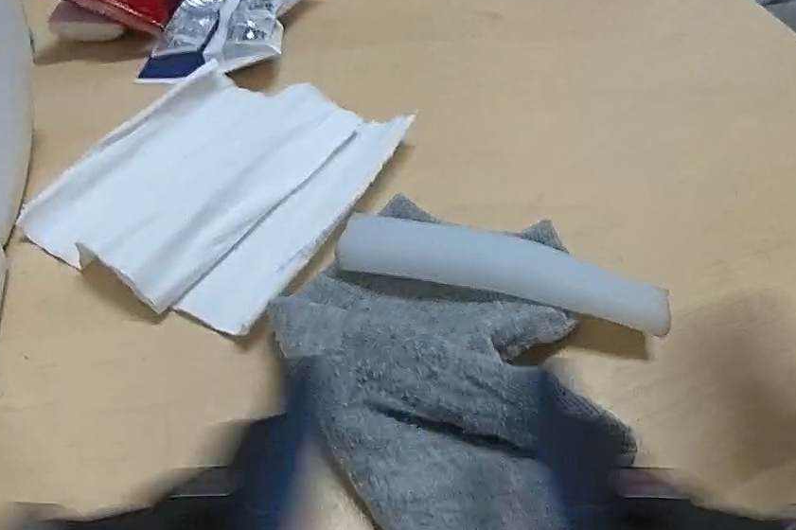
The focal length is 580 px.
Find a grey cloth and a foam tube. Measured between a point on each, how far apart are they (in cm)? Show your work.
Grey cloth: at (424, 406), depth ≈ 15.3 cm
Foam tube: at (461, 256), depth ≈ 18.3 cm
Offset across the image ≈ 4.1 cm
Depth offset = 18.3 - 15.3 = 3.0 cm
Straight-line distance = √(offset across the image² + depth offset²) = √(4.1² + 3.0²) = 5.1 cm
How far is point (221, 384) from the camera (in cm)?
16.0
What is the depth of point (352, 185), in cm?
21.7
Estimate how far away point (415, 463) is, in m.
0.15
